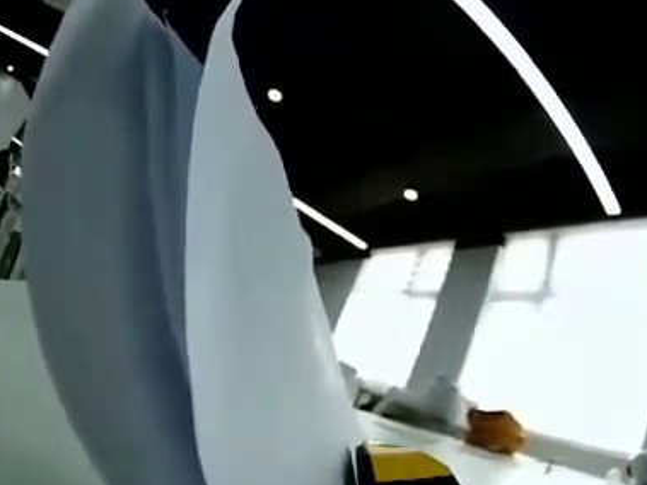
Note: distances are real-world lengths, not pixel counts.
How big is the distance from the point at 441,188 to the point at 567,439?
8.353 feet

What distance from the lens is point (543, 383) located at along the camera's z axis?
2.214 m

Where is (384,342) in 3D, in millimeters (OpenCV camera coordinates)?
(706, 1144, 3994)

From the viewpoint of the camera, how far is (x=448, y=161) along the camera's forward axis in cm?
305.4

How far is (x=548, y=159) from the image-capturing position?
95.11 inches

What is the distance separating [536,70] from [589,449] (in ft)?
7.745

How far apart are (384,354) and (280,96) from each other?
9.477 feet

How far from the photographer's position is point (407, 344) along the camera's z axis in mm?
3699

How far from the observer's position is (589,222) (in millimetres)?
2585

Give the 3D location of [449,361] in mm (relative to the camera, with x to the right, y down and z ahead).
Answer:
(1171, 1089, 3069)

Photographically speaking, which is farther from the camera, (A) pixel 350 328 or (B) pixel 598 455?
(A) pixel 350 328

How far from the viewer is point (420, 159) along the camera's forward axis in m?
3.188

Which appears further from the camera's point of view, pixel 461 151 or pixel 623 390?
pixel 461 151

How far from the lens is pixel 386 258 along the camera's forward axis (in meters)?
4.913

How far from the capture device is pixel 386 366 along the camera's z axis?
3.741 m

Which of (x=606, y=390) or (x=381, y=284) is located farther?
(x=381, y=284)

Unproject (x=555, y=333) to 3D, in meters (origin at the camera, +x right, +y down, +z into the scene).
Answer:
(1.841, 0.692, 2.363)

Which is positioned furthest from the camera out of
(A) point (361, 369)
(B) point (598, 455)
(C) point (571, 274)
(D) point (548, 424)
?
(A) point (361, 369)

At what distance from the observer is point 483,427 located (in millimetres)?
1442

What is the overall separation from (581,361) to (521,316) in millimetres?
737

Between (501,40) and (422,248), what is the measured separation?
10.452ft

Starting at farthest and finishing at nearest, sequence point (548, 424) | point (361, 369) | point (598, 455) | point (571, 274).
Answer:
point (361, 369) → point (571, 274) → point (548, 424) → point (598, 455)

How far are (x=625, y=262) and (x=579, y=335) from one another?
2.382ft
